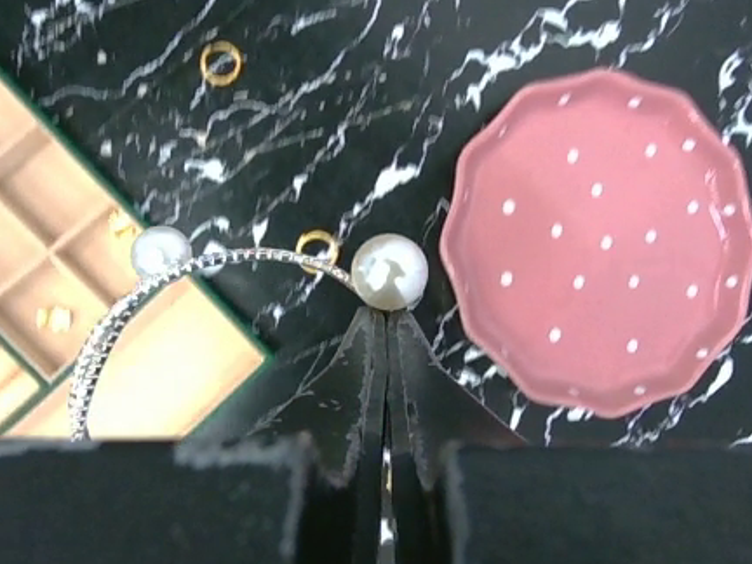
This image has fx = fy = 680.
Question: Would it be wrong to call the pink dotted plate at x=599, y=239 the smaller one compared with the pearl?
1: no
2: yes
Answer: 2

Question: With only a small cloth at hand, which would be easier to cover completely, the pearl or the pink dotted plate at x=599, y=239?
1: the pink dotted plate
2: the pearl
Answer: 2

